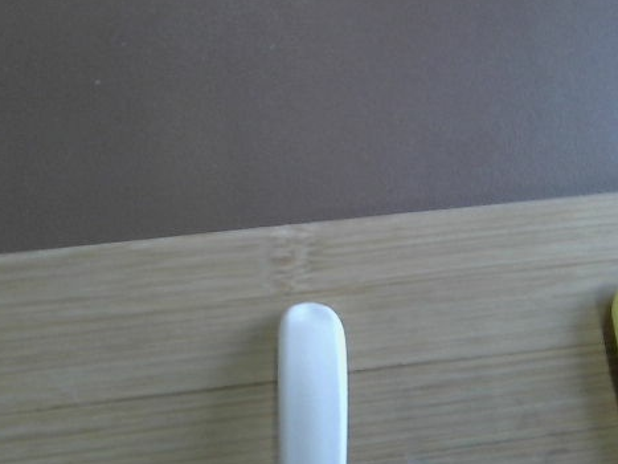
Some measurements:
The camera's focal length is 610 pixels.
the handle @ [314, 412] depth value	14.9 cm
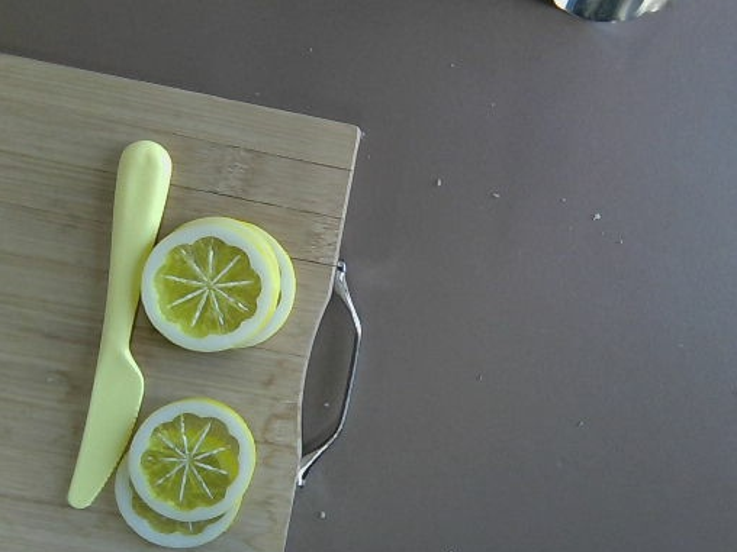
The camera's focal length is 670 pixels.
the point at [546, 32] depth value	32.6 cm
